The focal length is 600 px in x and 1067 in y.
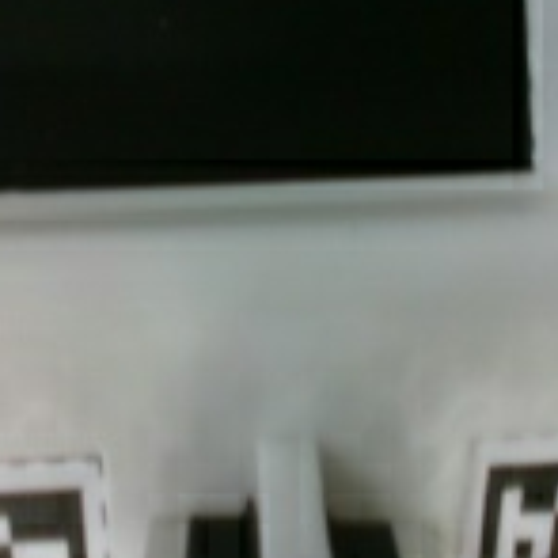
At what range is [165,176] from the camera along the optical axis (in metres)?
0.081

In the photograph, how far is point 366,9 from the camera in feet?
0.260

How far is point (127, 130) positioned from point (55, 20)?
0.040 ft

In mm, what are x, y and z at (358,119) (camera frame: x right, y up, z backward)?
(11, 12, -83)

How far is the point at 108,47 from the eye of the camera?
77 millimetres

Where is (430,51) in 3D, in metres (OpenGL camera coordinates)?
(0.020, 0.017, -0.081)

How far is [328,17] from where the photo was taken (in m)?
0.079

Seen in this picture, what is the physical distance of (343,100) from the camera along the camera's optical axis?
82 mm

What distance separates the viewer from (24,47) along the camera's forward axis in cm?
7.6

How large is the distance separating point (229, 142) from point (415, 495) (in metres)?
0.035

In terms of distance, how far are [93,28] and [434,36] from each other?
0.148 feet

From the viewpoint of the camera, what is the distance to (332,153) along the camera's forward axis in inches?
3.27

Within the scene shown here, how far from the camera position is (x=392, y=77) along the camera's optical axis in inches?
3.22

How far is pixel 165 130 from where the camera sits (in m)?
0.081

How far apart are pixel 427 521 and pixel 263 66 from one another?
0.039 m

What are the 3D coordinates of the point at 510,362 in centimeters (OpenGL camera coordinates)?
(2.7, -0.5, -7.2)

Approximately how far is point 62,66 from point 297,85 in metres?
0.031
